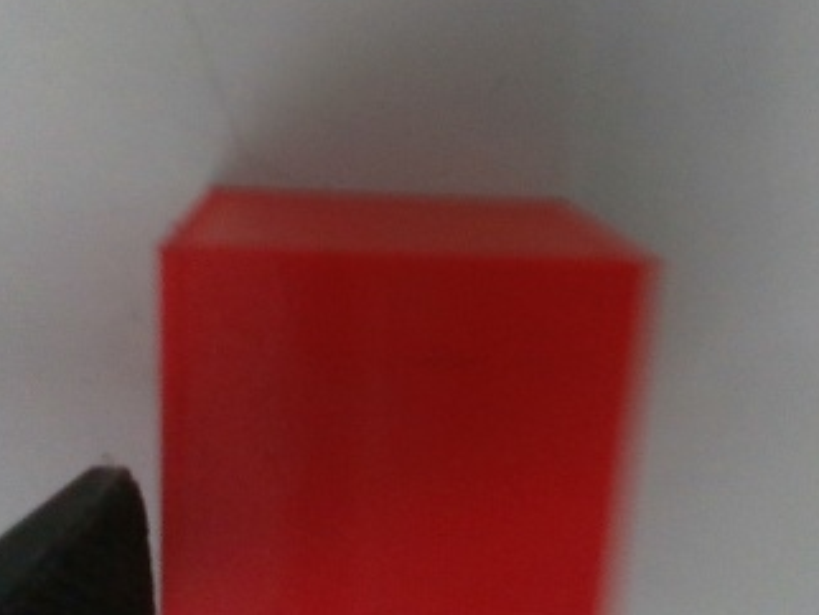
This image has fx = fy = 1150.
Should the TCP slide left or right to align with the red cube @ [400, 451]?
left

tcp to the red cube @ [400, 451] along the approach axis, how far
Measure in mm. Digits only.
14

